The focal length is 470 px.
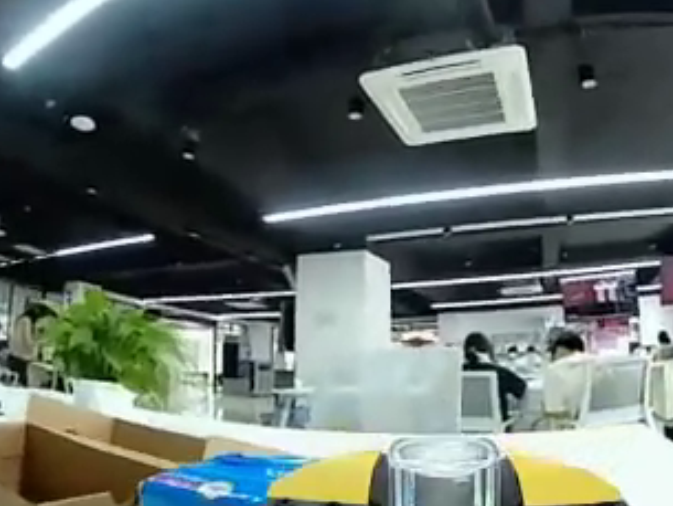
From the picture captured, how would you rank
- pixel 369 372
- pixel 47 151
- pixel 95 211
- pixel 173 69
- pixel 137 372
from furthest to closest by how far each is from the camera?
pixel 95 211, pixel 47 151, pixel 173 69, pixel 369 372, pixel 137 372

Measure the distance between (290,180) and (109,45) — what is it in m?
2.102

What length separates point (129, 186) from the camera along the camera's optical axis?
4364 millimetres

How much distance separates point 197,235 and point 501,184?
3.441 m

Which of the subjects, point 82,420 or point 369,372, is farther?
point 369,372

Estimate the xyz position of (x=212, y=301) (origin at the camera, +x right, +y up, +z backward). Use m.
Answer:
(-1.641, -0.629, -5.970)

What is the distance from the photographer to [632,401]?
2161 millimetres

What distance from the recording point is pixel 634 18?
6.886ft

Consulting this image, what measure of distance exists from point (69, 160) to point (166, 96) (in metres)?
1.567

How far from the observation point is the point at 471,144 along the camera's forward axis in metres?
3.589

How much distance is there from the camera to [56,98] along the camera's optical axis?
3.028 meters

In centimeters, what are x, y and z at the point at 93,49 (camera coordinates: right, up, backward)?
(-169.2, 130.7, -259.9)

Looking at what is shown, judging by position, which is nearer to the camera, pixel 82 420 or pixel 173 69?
pixel 82 420

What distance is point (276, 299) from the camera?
5.751m

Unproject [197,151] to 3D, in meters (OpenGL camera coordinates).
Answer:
(-1.213, 0.848, -3.808)

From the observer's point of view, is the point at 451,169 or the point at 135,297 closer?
the point at 451,169

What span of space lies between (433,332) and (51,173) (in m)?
4.815

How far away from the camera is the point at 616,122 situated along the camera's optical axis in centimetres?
309.9

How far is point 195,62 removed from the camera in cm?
279.9

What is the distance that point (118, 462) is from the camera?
371 millimetres

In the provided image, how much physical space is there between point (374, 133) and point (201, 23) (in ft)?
5.255

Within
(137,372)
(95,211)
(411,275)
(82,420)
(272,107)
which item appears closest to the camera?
(82,420)

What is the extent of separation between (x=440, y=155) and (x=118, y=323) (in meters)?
3.277
